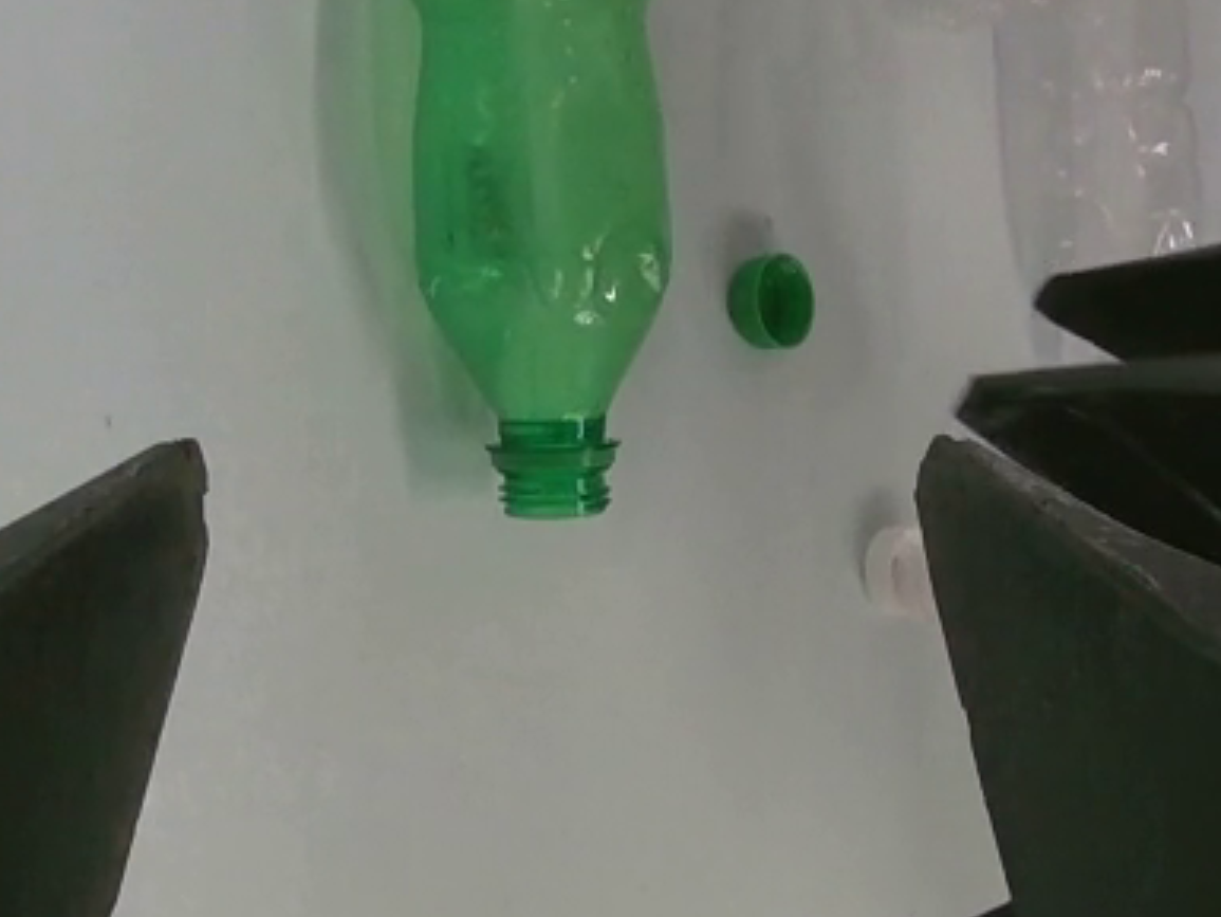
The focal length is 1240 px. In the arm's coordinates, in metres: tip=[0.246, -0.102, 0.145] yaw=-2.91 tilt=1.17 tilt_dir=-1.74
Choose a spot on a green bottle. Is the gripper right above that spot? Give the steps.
Green bottle: at (543, 233)
Where the gripper would land: (111, 477)
Error right in the image ≈ 0.081 m
Error up in the image ≈ 0.054 m
Image right, in the arm's axes = (cos(yaw), sin(yaw)) = (cos(-2.91), sin(-2.91)) = (-0.973, -0.230)
Image up, in the arm's axes = (-sin(yaw), cos(yaw)) = (0.230, -0.973)
Move = error right × image right + error up × image up = 0.081 × (-0.973, -0.230) + 0.054 × (0.230, -0.973) = (-0.066, -0.071) m
Goal = tip + move = (0.246, -0.102) + (-0.066, -0.071) = (0.180, -0.173) m
Length of the move = √((-0.066)² + (-0.071)²) = 0.097 m
Lined up (within 0.02 m)? 0.097 ≥ 0.02, so no
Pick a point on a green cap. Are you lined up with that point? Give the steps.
Green cap: at (769, 287)
Where the gripper would land: (111, 477)
Error right in the image ≈ 0.207 m
Error up in the image ≈ 0.059 m
Image right, in the arm's axes = (cos(yaw), sin(yaw)) = (cos(-2.91), sin(-2.91)) = (-0.973, -0.230)
Image up, in the arm's axes = (-sin(yaw), cos(yaw)) = (0.230, -0.973)
Move = error right × image right + error up × image up = 0.207 × (-0.973, -0.230) + 0.059 × (0.230, -0.973) = (-0.188, -0.105) m
Goal = tip + move = (0.246, -0.102) + (-0.188, -0.105) = (0.058, -0.207) m
Length of the move = √((-0.188)² + (-0.105)²) = 0.215 m
Lined up (within 0.02 m)? 0.215 ≥ 0.02, so no
